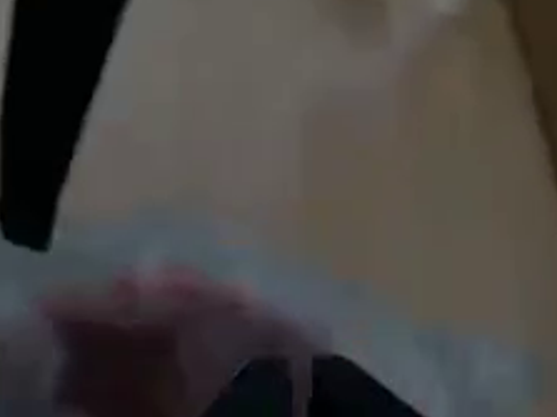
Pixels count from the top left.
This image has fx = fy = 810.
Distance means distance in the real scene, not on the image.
Pixel [111, 248] from pixel [353, 358], distance?

That's roughly 8.5 cm.

Give the depth of pixel [488, 240] relative to the camera.

It's roughly 31.2 cm from the lens.

the depth at the bubble wrap @ [226, 335]?

Approximately 24.5 cm.

Report the point-to-point distance between the bubble wrap @ [226, 335] and pixel [488, 240].

Somewhere around 11.9 cm.

Say the depth of pixel [448, 171].

Around 31.9 cm.

Does pixel [111, 248] sit beyond the 9.8 cm mark from the camera? Answer yes or no.

Yes

Which of these is closer to the viewer: pixel [338, 203] or pixel [355, 8]?

Pixel [338, 203] is closest.

